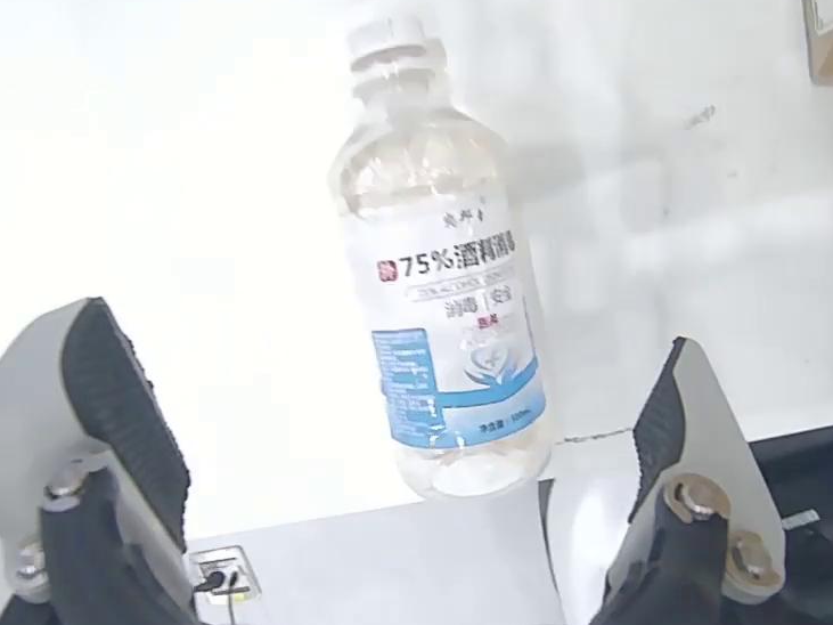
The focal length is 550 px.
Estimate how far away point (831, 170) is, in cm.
21.6
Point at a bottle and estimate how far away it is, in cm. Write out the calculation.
Position in the image: (434, 243)
Edge pixels: (382, 20), (497, 491)
Span in the image = √((497 - 382)² + (491 - 20)²) = 485 px
True span ≈ 17.3 cm
Depth = focal length × true span / span in the image = 550 × 17.3 / 485 = 19.6 cm
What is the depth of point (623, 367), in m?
0.25
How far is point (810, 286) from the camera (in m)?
0.23
